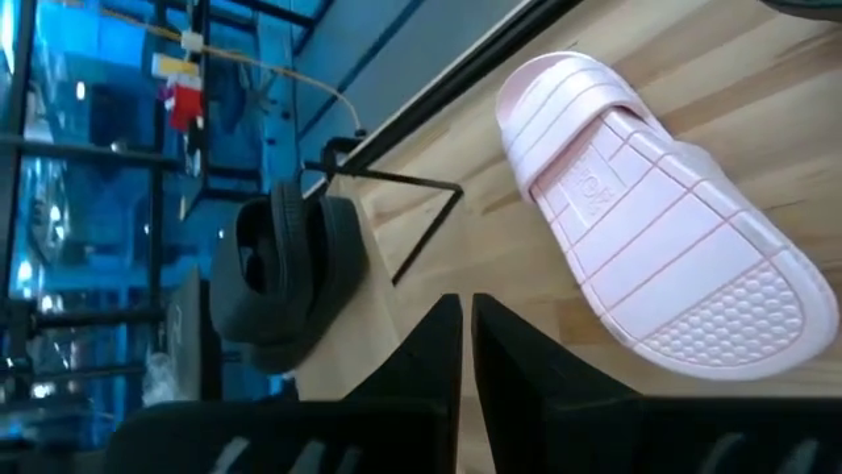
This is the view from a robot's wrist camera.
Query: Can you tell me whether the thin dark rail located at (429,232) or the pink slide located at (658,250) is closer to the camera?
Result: pink slide
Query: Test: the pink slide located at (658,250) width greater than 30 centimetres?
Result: No
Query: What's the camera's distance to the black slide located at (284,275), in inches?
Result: 11.2
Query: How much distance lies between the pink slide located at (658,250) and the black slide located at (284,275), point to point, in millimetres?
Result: 229
